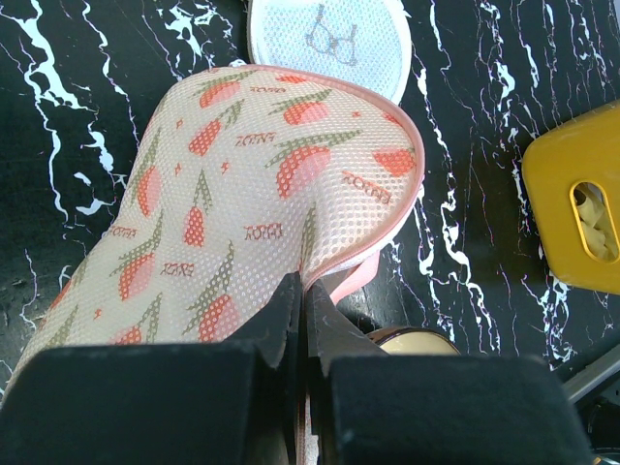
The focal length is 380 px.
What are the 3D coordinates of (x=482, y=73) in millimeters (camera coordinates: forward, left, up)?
(419, -192, 182)

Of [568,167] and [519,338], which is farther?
[519,338]

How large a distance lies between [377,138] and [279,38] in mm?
181

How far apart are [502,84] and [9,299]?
503 millimetres

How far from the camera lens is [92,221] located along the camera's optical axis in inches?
10.17

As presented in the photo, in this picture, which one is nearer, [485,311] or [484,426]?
[484,426]

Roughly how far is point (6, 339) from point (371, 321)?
0.272 metres

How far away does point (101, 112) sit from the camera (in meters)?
0.263

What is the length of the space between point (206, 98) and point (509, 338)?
0.399 metres

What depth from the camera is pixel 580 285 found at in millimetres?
421

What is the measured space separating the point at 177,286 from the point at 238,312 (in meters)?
0.042

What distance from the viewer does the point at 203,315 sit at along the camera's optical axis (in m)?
0.168

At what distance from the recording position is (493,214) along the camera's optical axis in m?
0.416

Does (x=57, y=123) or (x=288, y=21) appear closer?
(x=57, y=123)

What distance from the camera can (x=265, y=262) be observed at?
0.526 ft

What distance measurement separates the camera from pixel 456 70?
0.403m

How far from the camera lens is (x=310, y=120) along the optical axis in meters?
0.182

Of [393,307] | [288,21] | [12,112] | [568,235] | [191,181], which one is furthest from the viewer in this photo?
[568,235]

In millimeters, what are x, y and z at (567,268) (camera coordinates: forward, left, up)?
(418, -286, -37)

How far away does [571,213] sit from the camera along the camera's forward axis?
1.268ft

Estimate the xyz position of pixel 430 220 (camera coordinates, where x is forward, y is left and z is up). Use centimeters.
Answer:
(38.0, -12.0, 1.6)

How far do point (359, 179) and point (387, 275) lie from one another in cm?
21.5

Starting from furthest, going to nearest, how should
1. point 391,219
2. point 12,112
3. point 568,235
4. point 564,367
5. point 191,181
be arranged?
point 564,367 > point 568,235 > point 12,112 > point 191,181 > point 391,219
